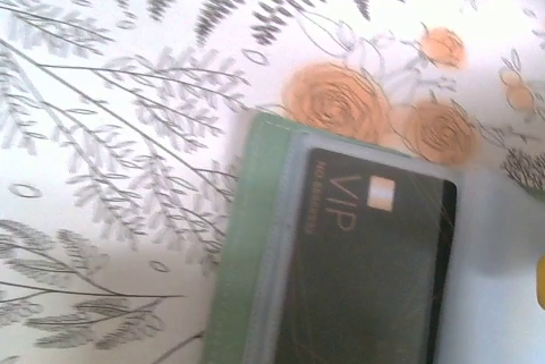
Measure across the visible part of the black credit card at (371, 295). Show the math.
Physical size ~ 4.8 cm
Opposite edges: (287, 284), (435, 305)
Size in the image = sqrt((435 - 287)**2 + (305 - 284)**2) = 149 px
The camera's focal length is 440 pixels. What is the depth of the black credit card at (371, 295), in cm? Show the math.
Distance from the camera = focal length * physical size / size in the image = 440 * 4.8 / 149 = 14.2 cm
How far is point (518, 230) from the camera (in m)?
0.150
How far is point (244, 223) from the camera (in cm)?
14.5
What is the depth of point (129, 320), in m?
0.133
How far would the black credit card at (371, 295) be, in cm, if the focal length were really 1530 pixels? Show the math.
Distance from the camera = focal length * physical size / size in the image = 1530 * 4.8 / 149 = 49.3 cm
